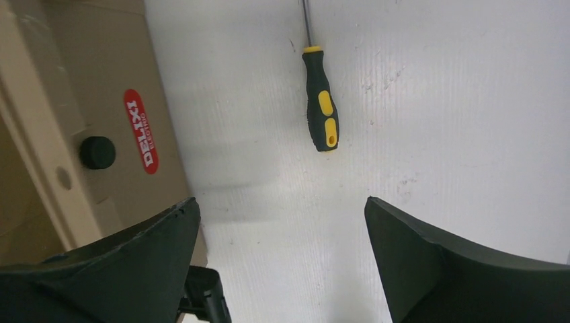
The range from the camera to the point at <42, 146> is 0.153 m.
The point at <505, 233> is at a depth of 0.329 m.
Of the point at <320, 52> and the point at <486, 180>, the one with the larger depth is the point at <486, 180>.
